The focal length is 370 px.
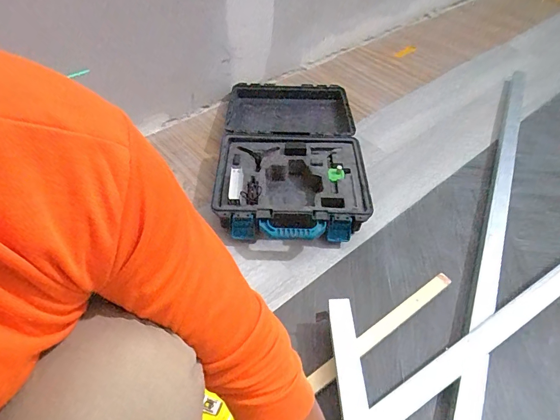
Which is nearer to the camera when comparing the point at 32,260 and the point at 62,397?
the point at 32,260

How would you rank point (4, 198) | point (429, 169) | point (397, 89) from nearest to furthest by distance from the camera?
1. point (4, 198)
2. point (429, 169)
3. point (397, 89)

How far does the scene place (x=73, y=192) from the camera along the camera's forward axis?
0.20 m

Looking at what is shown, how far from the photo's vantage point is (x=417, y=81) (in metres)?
1.23

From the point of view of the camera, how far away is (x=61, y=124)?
198mm

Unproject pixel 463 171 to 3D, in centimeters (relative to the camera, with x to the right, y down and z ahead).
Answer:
(47.8, -10.0, 95.4)

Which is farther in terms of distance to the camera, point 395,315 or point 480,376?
point 395,315

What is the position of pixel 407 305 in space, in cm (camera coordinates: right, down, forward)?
(23.9, 17.9, 68.7)

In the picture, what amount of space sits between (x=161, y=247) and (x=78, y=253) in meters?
0.05

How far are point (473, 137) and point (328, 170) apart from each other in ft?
1.55

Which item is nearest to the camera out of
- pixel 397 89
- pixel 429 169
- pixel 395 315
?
pixel 395 315

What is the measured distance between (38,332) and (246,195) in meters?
0.56

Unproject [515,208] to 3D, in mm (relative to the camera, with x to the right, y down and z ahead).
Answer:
(554, -4, 862)

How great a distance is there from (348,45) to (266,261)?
96.2cm

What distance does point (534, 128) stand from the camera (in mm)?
1042

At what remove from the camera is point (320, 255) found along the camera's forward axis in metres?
0.77

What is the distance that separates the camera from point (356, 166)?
0.83 m

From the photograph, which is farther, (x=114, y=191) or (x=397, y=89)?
(x=397, y=89)

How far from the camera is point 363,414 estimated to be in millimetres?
543

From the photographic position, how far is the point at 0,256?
0.610 ft

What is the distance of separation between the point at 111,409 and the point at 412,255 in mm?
662

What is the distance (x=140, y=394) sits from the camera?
0.23 m

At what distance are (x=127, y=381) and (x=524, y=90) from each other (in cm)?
134.7
